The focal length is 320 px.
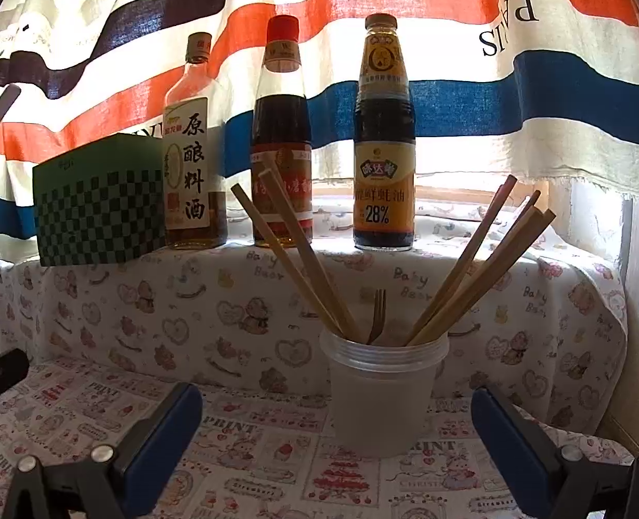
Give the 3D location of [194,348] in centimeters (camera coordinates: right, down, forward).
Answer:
(-13.5, 9.3, 31.3)

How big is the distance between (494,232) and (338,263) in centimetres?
19.3

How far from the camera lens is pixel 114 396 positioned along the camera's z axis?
0.279 m

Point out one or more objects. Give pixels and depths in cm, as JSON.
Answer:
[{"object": "chopsticks", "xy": [488, 274], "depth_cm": 15.0}, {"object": "cup", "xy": [381, 394], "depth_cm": 19.5}, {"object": "fork", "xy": [377, 313], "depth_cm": 23.2}]

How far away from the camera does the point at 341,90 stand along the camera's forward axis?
0.297m

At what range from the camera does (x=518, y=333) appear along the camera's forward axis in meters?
0.264

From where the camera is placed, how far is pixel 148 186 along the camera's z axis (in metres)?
0.314

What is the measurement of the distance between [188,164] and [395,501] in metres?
0.351

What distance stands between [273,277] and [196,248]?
0.098m

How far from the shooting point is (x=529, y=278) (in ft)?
0.830

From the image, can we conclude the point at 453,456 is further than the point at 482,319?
No

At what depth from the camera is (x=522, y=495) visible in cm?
5.3

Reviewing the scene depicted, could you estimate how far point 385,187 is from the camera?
27.2 centimetres

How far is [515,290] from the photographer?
258 mm

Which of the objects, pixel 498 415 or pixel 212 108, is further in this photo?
pixel 212 108

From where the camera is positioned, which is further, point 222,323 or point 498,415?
point 222,323

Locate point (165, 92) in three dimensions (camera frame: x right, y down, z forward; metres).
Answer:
(-0.219, -0.242, 0.369)

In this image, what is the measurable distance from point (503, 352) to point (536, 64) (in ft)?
0.896
